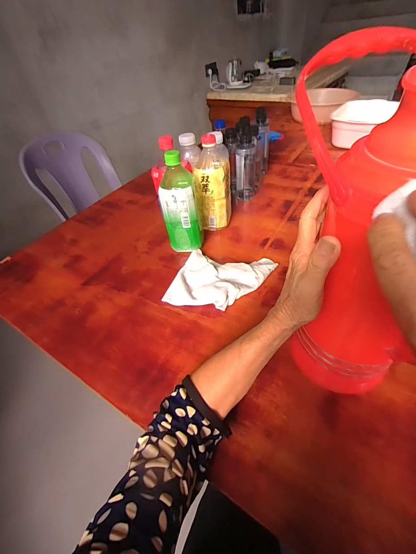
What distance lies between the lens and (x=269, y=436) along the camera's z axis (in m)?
0.336

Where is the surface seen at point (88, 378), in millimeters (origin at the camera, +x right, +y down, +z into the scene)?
(-195, 164, 423)

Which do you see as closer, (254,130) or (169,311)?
(169,311)

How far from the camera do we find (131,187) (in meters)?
0.909

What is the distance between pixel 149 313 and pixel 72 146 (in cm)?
96.8

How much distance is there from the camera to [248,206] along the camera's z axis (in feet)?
2.433

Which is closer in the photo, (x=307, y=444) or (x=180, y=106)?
(x=307, y=444)

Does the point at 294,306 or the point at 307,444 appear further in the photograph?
the point at 307,444

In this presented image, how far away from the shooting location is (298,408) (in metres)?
0.352

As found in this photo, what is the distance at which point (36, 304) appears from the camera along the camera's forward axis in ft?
1.811

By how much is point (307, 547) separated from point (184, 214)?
50.5 centimetres

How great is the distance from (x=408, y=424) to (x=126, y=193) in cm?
91.2

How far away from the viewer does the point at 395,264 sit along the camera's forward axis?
0.142m

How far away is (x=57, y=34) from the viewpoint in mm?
1357

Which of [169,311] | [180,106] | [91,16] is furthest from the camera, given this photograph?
[180,106]

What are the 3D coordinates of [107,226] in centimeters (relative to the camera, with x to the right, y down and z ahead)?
(-29.7, -15.1, 74.2)

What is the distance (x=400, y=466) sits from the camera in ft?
0.980

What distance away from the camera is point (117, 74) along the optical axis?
169.7 cm

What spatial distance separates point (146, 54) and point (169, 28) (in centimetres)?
29.6

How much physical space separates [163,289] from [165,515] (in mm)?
362

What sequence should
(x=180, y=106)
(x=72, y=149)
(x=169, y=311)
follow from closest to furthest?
(x=169, y=311) < (x=72, y=149) < (x=180, y=106)

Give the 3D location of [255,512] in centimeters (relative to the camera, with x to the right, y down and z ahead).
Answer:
(5.2, 25.6, 28.7)

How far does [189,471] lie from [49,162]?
3.809ft
